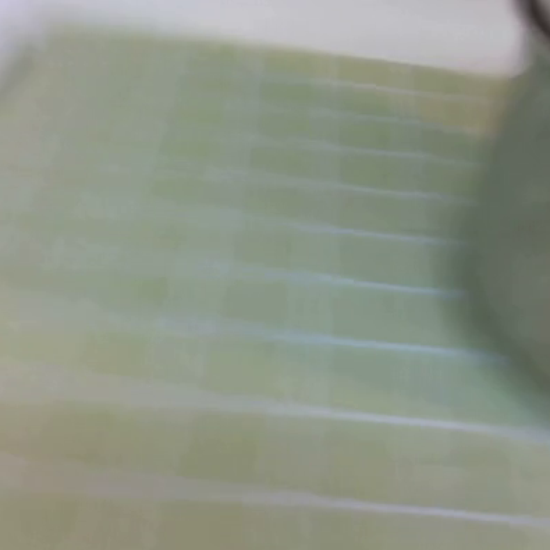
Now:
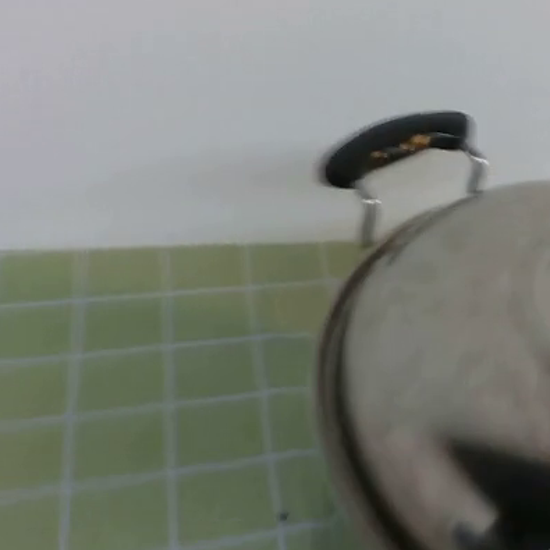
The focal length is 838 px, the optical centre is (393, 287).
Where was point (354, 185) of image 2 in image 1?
out of view
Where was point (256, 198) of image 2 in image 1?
[414, 9]
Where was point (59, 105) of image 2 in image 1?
out of view
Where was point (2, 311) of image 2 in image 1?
[166, 68]
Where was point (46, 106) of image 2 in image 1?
out of view
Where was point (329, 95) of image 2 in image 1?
out of view
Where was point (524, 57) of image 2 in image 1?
out of view
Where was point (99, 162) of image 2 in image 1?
out of view
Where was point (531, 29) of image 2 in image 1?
out of view
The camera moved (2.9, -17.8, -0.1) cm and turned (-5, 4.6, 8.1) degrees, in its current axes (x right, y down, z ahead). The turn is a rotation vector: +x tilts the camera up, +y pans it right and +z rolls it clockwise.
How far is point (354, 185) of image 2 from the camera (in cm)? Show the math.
Match in image 1: out of view, so can't triangulate
Depth ≈ 40.2 cm
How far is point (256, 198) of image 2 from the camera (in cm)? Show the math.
Match in image 1: (414, 9)
Lens distortion: small
With the camera's turn undone = (414, 9) rotated by (5, -4.6, -8.1) degrees = (300, -71)
Parallax in y = -71 - 198 = -269 px
Pixels from centre = -71 - 287 = -358 px
Depth = (focal length * move down - pixels from centre * move ahead) / parallax = (838 * (-17.8) - (-358) * (-0.1)) / (-269) = (-14916.4 - 35.8) / (-269) = -14952.2 / (-269) = 55.6 cm
